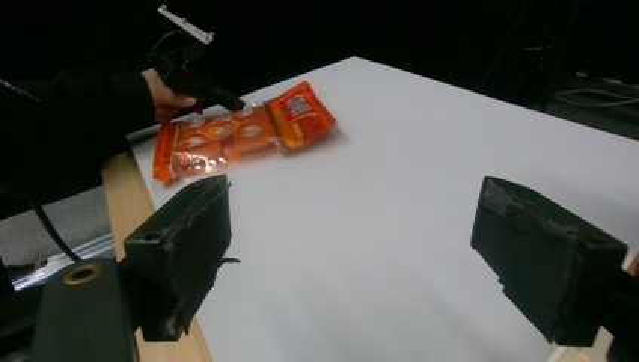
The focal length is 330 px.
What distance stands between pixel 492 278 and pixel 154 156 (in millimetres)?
450

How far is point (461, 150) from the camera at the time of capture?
0.410 metres

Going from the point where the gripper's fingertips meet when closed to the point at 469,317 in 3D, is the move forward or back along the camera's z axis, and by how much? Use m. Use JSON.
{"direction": "forward", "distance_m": 0.130}

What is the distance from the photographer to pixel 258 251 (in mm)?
321

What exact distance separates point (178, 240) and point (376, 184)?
32.7 cm

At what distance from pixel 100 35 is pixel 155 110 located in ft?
2.138

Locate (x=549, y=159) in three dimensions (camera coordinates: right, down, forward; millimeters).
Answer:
(265, -24, 374)

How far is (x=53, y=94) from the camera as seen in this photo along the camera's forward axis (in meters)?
0.424

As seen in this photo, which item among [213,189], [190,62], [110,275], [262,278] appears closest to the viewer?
[110,275]

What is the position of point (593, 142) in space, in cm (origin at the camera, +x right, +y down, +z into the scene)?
(32.8, -4.5, 38.9)

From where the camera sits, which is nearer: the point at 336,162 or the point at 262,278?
the point at 262,278

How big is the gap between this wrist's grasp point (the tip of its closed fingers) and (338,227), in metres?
0.225

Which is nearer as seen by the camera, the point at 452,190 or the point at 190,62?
the point at 452,190

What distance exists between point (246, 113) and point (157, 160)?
15.6 centimetres

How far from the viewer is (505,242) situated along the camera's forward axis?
0.083m

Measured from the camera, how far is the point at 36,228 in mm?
1414

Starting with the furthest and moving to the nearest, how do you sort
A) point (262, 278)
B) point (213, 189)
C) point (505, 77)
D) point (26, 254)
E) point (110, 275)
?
point (505, 77) > point (26, 254) > point (262, 278) > point (213, 189) > point (110, 275)

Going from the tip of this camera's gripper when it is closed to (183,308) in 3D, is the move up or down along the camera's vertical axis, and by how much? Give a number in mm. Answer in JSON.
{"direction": "down", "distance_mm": 20}

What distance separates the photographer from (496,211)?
0.086 meters

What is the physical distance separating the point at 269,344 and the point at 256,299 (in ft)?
0.139

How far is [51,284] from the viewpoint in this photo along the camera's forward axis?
0.057 metres

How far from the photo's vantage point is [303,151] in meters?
0.456

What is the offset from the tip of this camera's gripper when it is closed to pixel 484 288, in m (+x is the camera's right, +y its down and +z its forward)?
(0.123, 0.079, 0.146)

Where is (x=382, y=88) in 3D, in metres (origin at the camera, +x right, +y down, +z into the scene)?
(0.114, -0.166, 0.590)

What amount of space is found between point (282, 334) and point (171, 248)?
215 millimetres

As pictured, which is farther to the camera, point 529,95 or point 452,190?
point 529,95

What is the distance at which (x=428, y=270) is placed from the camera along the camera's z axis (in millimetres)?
279
